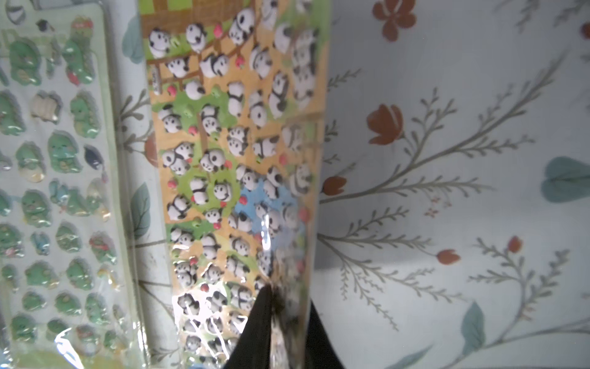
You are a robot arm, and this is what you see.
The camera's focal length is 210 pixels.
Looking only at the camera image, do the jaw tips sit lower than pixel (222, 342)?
no

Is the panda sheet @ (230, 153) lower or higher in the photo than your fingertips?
higher

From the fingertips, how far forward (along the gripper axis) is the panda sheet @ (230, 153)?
2.6 cm

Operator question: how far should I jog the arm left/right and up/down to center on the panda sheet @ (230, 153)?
2.6 cm left; 5.6 cm up

